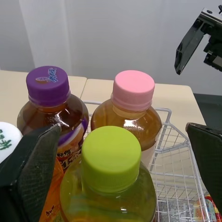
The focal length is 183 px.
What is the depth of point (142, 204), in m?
0.096
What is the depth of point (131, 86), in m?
0.125
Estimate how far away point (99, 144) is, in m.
0.083
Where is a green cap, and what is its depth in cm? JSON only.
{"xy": [111, 158], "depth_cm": 7.8}
